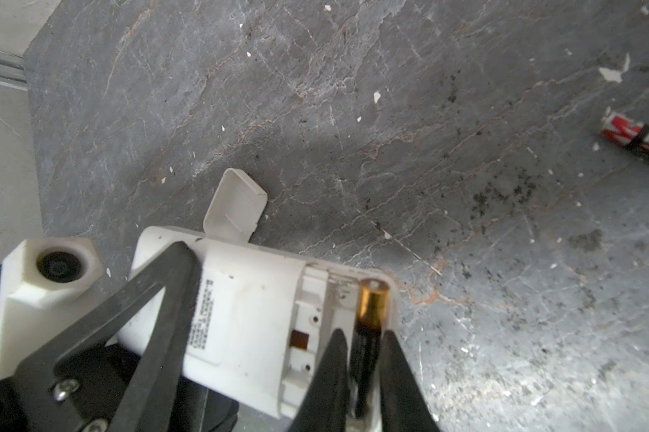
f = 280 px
Operator: If fog creeps into the image from the bottom edge, which of the battery at pixel [643, 139] or the silver screw at pixel [67, 385] is swallowed first?
a) the battery
b) the silver screw
Robot: b
Operator: If you stood behind the lens, would the silver screw at pixel [67, 385] be on your right compared to the battery at pixel [643, 139]?
a) no
b) yes
Robot: a
Operator: Quick one: tapping the silver screw at pixel [67, 385] to move it nearer the battery at pixel [643, 139]. right or left side, as seen in the image?
a) right
b) left
Robot: b
Operator: Cutting away the image from the bottom up, is the battery at pixel [643, 139] gone before the silver screw at pixel [67, 385]?
a) no
b) yes
Robot: a
